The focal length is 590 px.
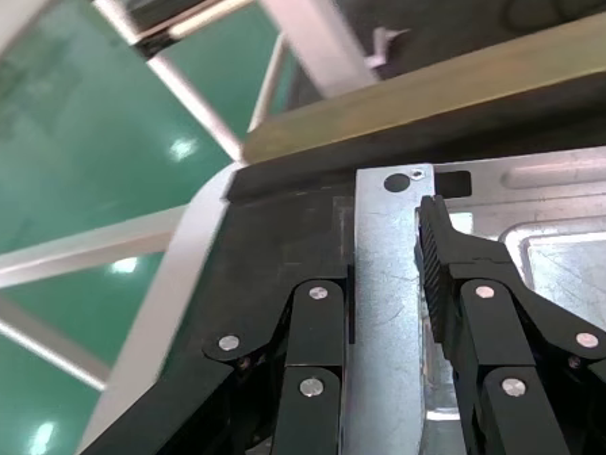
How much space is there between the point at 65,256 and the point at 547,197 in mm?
563

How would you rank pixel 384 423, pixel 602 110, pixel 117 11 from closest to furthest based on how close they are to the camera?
pixel 384 423 < pixel 602 110 < pixel 117 11

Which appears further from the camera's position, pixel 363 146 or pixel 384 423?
pixel 363 146

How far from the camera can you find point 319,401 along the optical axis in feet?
0.304

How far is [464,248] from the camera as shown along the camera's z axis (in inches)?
5.48

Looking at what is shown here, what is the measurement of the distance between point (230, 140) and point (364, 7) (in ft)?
1.534

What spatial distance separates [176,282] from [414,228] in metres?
0.226

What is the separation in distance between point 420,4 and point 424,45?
6.02 inches

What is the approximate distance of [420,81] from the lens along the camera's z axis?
31.8cm

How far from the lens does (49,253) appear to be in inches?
26.38

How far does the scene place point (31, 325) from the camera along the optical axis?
87.9 centimetres

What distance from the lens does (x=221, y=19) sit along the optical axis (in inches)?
30.99

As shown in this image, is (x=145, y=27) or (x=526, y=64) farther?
(x=145, y=27)

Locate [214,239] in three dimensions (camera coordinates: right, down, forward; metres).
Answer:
(-0.049, 0.006, 0.339)

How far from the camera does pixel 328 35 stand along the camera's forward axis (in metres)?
0.366

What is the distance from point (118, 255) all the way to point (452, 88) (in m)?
0.422

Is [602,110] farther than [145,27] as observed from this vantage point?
No

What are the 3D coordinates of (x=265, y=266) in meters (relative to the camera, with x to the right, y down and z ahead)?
(-0.018, 0.019, 0.297)

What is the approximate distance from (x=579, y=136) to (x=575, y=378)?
0.172 m

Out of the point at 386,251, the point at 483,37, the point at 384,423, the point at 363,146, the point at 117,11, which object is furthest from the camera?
the point at 483,37

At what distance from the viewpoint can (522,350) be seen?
0.330ft

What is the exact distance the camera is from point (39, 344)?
0.895 meters

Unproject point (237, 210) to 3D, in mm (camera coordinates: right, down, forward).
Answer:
(-36, -10, 339)
